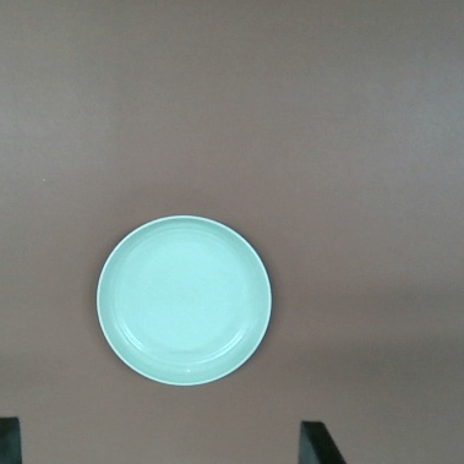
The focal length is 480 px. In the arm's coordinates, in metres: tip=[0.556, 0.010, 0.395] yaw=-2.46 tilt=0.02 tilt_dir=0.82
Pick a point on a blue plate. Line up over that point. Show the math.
Blue plate: at (185, 288)
Where the gripper would land: (188, 270)
Offset right in the picture ≈ -0.004 m
Offset up in the picture ≈ -0.021 m
Picture right, in the arm's axes = (cos(yaw), sin(yaw)) = (cos(-2.46), sin(-2.46)) = (-0.777, -0.630)
Picture up, in the arm's axes = (-sin(yaw), cos(yaw)) = (0.630, -0.777)
Move = offset right * picture right + offset up * picture up = -0.004 * (-0.777, -0.630) + (-0.021) * (0.630, -0.777) = (-0.010, 0.019) m
New position = tip + move = (0.556, 0.010) + (-0.010, 0.019) = (0.546, 0.029) m
Length of the move = sqrt((-0.010)^2 + 0.019^2) = 0.021 m
Lined up already (within 0.02 m)? 0.021 >= 0.02, so no
